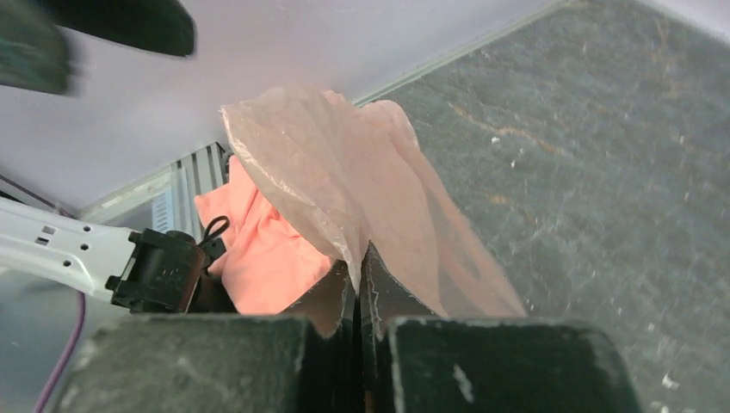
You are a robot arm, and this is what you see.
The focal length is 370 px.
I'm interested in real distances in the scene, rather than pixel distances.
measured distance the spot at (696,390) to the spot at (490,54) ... 49.3 centimeters.
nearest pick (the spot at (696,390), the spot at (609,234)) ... The spot at (696,390).
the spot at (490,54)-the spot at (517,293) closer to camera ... The spot at (517,293).
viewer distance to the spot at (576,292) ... 37.2 centimeters.
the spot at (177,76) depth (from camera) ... 55.4 centimeters.
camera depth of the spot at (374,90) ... 64.2 centimeters.
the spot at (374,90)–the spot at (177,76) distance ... 30.9 centimeters.
